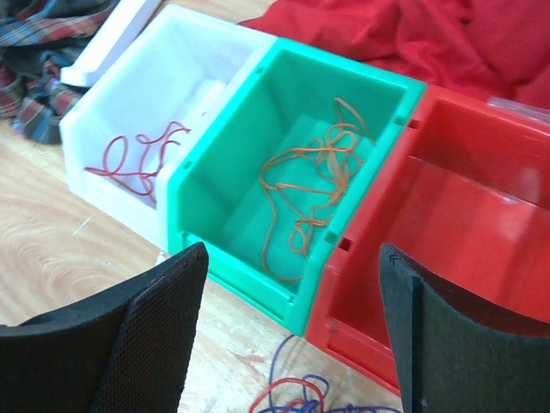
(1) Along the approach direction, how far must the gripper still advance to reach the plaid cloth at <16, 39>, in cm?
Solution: 29.1 cm
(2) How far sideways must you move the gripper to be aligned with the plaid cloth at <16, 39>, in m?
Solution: Left: 0.296 m
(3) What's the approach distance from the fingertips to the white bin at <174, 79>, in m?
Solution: 0.237 m
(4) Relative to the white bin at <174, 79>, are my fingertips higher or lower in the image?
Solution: Lower
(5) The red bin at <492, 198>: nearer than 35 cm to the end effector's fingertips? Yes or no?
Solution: Yes
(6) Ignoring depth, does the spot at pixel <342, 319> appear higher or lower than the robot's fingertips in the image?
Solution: Lower
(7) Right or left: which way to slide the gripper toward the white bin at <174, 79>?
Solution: Left
